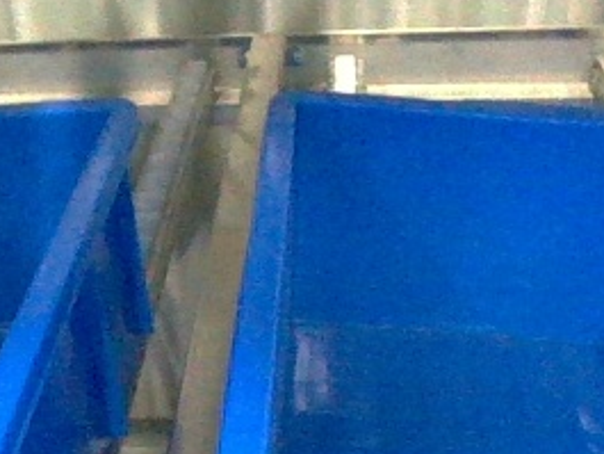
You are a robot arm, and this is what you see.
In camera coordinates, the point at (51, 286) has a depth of 42.6 centimetres.
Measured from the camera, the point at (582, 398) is 62.6 centimetres away.
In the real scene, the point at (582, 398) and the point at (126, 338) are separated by 31.3 centimetres, point to point.
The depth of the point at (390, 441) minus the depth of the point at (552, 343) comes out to -10.0 centimetres.
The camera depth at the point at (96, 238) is 49.3 centimetres.
